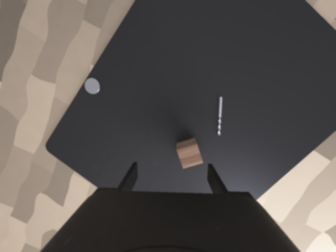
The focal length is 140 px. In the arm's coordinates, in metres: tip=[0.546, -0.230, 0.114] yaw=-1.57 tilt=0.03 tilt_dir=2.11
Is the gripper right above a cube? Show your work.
Cube: pixel (189, 153)
Going straight down, the gripper lands at: (174, 143)
Gap right in the image ≈ 0.020 m
Gap up in the image ≈ -0.004 m
Image right, in the arm's axes = (cos(yaw), sin(yaw)) = (cos(-1.57), sin(-1.57)) = (0.001, -1.000)
Image up, in the arm's axes = (-sin(yaw), cos(yaw)) = (1.000, 0.001)
Move = gap right × image right + gap up × image up = 0.020 × (0.001, -1.000) + (-0.004) × (1.000, 0.001) = (-0.004, -0.020) m
New position = tip + move = (0.546, -0.230) + (-0.004, -0.020) = (0.542, -0.250) m
Length of the move = √((-0.004)² + (-0.020)²) = 0.02040 m
Lined up (within 0.02 m)? 0.02040 ≥ 0.02, so no
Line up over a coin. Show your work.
Coin: pixel (92, 86)
Going straight down, the gripper lands at: (174, 143)
Gap right in the image ≈ -0.115 m
Gap up in the image ≈ 0.082 m
Image right, in the arm's axes = (cos(yaw), sin(yaw)) = (cos(-1.57), sin(-1.57)) = (0.001, -1.000)
Image up, in the arm's axes = (-sin(yaw), cos(yaw)) = (1.000, 0.001)
Move = gap right × image right + gap up × image up = -0.115 × (0.001, -1.000) + 0.082 × (1.000, 0.001) = (0.082, 0.115) m
New position = tip + move = (0.546, -0.230) + (0.082, 0.115) = (0.628, -0.115) m
Length of the move = √(0.082² + 0.115²) = 0.141 m
Lined up before moving (within 0.02 m)? 0.141 ≥ 0.02, so no
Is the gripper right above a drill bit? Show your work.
Drill bit: pixel (220, 114)
Going straight down, the gripper lands at: (174, 143)
Gap right in the image ≈ 0.063 m
Gap up in the image ≈ 0.044 m
Image right, in the arm's axes = (cos(yaw), sin(yaw)) = (cos(-1.57), sin(-1.57)) = (0.001, -1.000)
Image up, in the arm's axes = (-sin(yaw), cos(yaw)) = (1.000, 0.001)
Move = gap right × image right + gap up × image up = 0.063 × (0.001, -1.000) + 0.044 × (1.000, 0.001) = (0.044, -0.063) m
New position = tip + move = (0.546, -0.230) + (0.044, -0.063) = (0.590, -0.293) m
Length of the move = √(0.044² + (-0.063)²) = 0.077 m
Lined up (within 0.02 m)? 0.077 ≥ 0.02, so no
